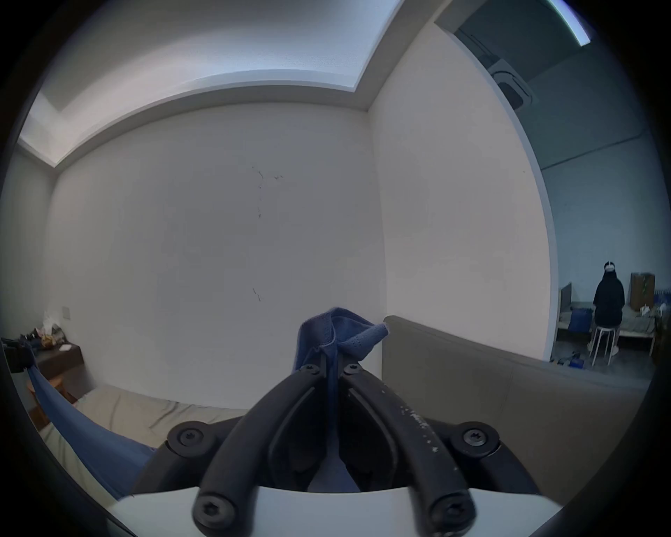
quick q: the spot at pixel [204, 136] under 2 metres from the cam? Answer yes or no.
yes
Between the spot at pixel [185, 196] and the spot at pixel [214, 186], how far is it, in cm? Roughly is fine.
18 centimetres
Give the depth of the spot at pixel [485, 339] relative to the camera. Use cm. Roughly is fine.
46 centimetres
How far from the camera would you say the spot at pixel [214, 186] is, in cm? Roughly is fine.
88 centimetres
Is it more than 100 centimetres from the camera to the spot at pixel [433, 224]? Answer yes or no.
no
